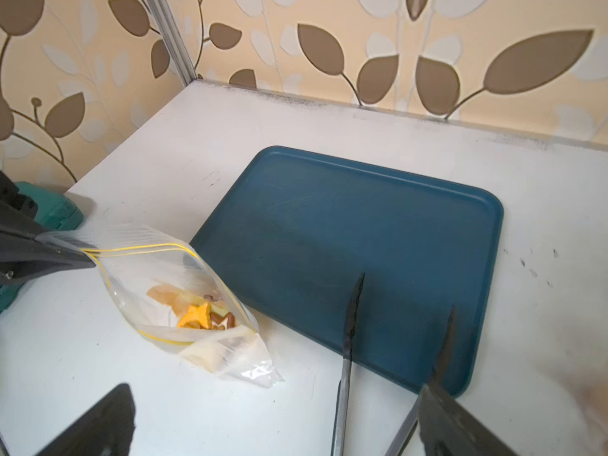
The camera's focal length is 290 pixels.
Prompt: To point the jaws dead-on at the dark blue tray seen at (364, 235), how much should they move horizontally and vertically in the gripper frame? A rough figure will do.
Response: 13 cm right, 8 cm down

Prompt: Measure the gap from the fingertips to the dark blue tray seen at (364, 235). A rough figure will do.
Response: Approx. 33 cm

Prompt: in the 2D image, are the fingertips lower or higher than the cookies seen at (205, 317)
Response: Lower

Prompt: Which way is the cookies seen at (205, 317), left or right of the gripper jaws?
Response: Left

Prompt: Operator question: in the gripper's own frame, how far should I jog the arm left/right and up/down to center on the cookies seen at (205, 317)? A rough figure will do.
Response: 6 cm left, 9 cm down

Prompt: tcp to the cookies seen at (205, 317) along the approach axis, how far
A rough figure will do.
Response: Approx. 14 cm

